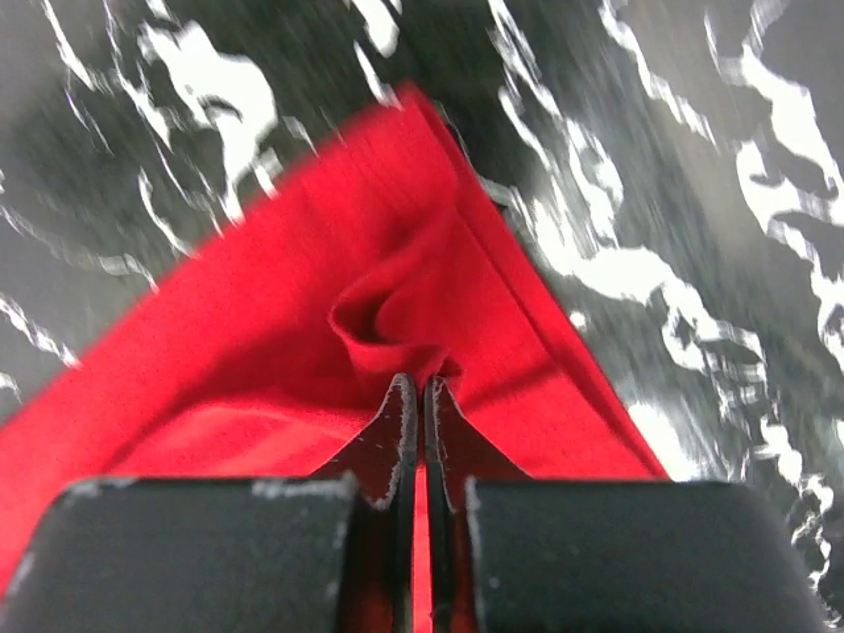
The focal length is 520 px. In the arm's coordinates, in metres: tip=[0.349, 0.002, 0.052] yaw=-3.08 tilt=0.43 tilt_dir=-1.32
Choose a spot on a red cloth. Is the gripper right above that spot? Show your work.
Red cloth: at (379, 269)
Spot straight below the gripper: (429, 345)
Error right in the picture ≈ -0.016 m
Error up in the picture ≈ 0.025 m
Picture right, in the arm's axes = (cos(yaw), sin(yaw)) = (cos(-3.08), sin(-3.08)) = (-0.998, -0.062)
Picture up, in the arm's axes = (-sin(yaw), cos(yaw)) = (0.062, -0.998)
Move = error right · picture right + error up · picture up = -0.016 · (-0.998, -0.062) + 0.025 · (0.062, -0.998) = (0.018, -0.024) m
Target = tip + move = (0.349, 0.002) + (0.018, -0.024) = (0.367, -0.022) m
Distance to move = √(0.018² + (-0.024)²) = 0.030 m
Lined up (within 0.02 m)? 0.030 ≥ 0.02, so no
